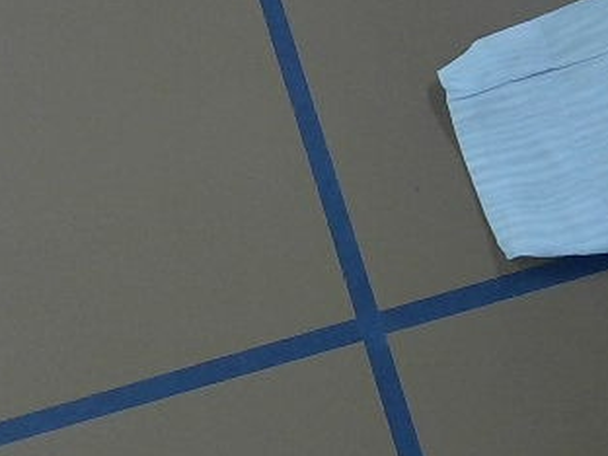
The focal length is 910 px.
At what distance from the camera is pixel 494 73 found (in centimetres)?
40.2

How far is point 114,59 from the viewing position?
1.380 feet

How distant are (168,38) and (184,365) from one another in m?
0.151

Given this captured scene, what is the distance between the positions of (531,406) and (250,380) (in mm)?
117

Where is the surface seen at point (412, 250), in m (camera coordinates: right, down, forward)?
(0.047, 0.009, 0.398)

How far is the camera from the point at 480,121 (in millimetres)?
401

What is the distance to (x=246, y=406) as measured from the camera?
39.5 cm

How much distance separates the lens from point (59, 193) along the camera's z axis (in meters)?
0.414

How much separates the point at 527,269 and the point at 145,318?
0.548ft

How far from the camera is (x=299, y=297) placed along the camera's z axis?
400mm

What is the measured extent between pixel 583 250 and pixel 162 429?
0.636 feet

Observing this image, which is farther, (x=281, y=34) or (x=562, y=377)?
(x=281, y=34)

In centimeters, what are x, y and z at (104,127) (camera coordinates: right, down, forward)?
(-9.3, -4.7, 41.6)

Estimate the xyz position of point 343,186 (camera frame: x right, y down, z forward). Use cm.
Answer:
(1.8, -1.9, 40.4)

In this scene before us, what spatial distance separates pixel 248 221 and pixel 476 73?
121mm

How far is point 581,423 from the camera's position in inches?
15.13

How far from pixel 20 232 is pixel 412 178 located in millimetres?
180

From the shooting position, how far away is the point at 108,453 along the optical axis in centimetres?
39.8

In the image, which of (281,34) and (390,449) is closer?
(390,449)

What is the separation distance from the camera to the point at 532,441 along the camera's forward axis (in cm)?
38.5
